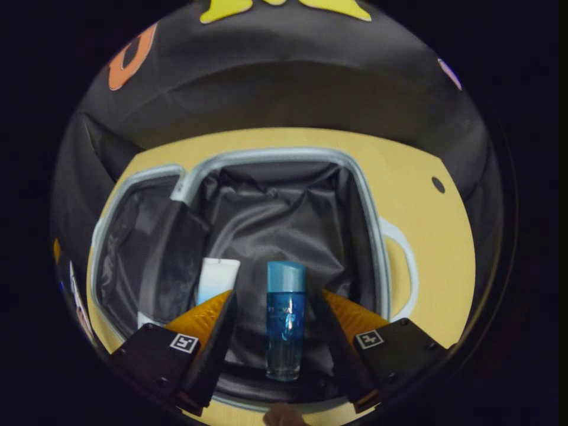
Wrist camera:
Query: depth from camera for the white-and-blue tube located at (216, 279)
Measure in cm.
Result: 18 cm.
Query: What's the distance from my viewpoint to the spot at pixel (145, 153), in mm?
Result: 391 mm.
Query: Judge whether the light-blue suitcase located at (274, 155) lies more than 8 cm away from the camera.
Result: Yes.
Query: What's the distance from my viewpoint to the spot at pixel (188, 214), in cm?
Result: 19 cm.
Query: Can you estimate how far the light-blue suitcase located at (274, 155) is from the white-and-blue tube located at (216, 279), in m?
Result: 0.19 m.
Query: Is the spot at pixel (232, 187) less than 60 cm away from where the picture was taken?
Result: Yes.
